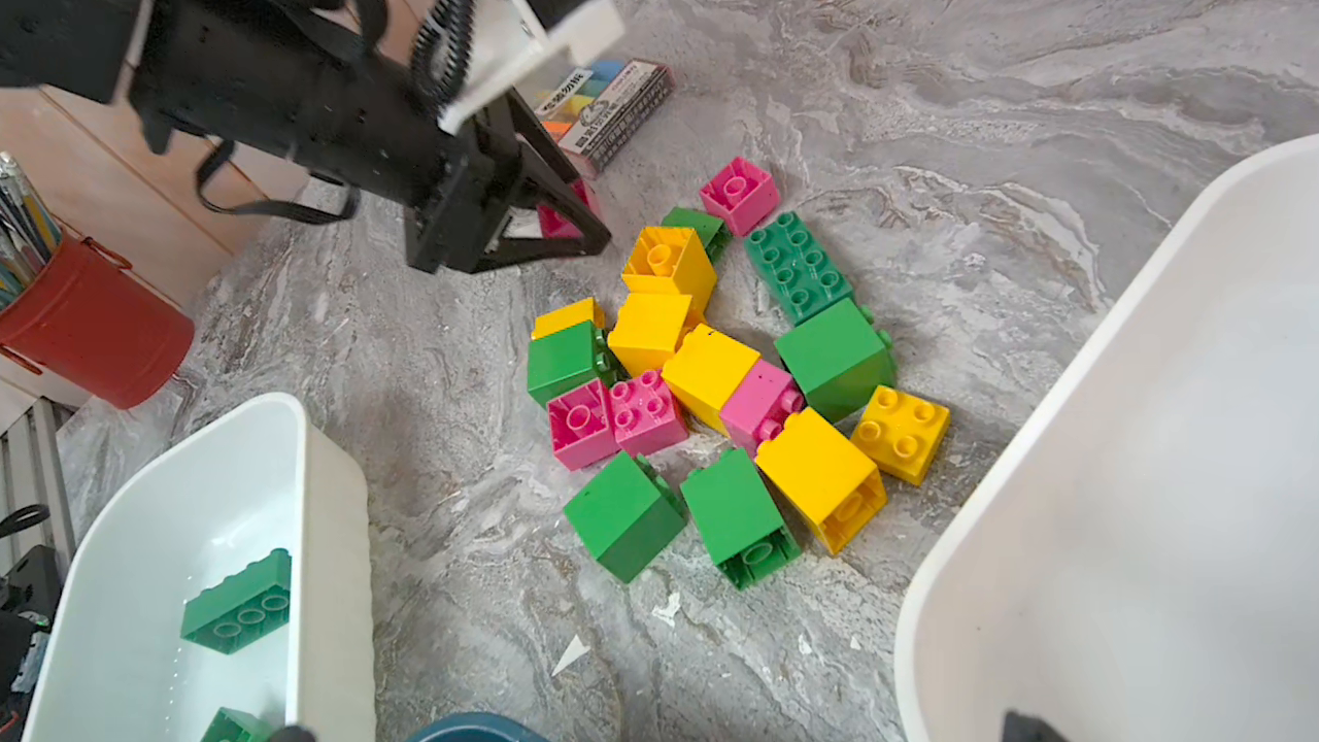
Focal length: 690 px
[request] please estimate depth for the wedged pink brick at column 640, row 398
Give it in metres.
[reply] 0.343m.
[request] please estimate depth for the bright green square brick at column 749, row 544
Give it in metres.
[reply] 0.271m.
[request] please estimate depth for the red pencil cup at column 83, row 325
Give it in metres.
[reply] 0.538m.
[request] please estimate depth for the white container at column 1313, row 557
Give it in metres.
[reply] 0.218m.
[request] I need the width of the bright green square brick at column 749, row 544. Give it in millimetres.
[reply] 32mm.
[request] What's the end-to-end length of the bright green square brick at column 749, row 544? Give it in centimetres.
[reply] 4.9cm.
